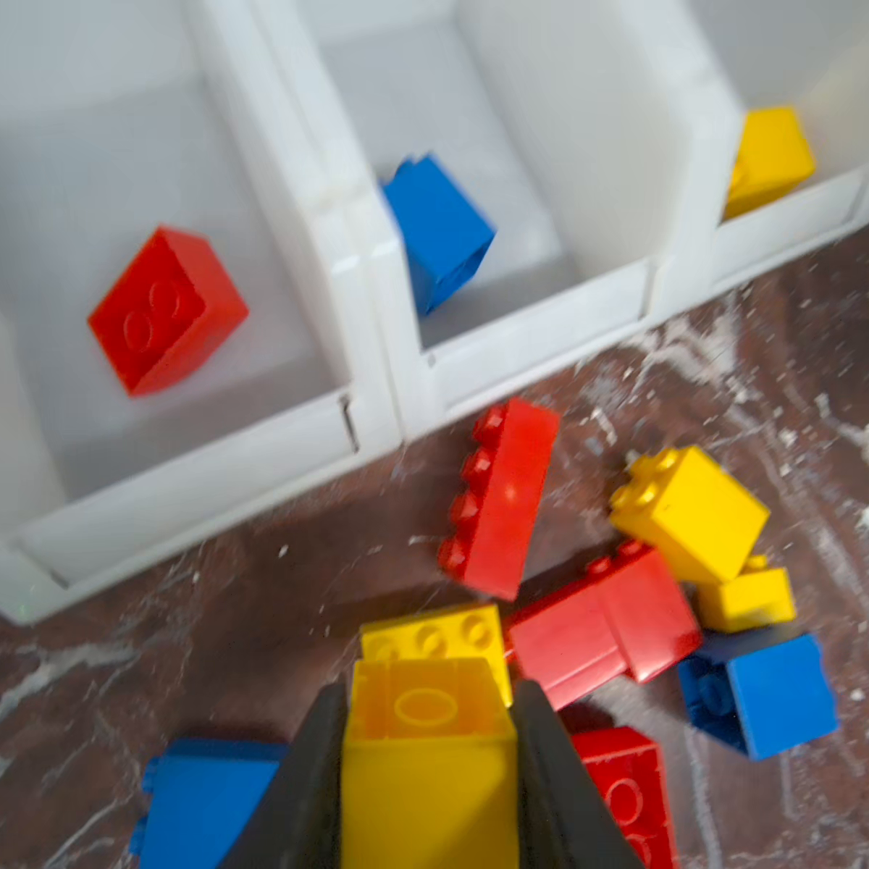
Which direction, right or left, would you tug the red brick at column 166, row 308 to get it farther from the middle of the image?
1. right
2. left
2. left

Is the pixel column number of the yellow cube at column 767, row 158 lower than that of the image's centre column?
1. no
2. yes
1. no

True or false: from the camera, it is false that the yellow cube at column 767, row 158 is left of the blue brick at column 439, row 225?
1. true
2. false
1. true

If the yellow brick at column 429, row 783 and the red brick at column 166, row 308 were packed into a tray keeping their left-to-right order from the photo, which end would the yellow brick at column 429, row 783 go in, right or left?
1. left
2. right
2. right

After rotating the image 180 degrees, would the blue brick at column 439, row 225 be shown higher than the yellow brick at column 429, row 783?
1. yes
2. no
2. no

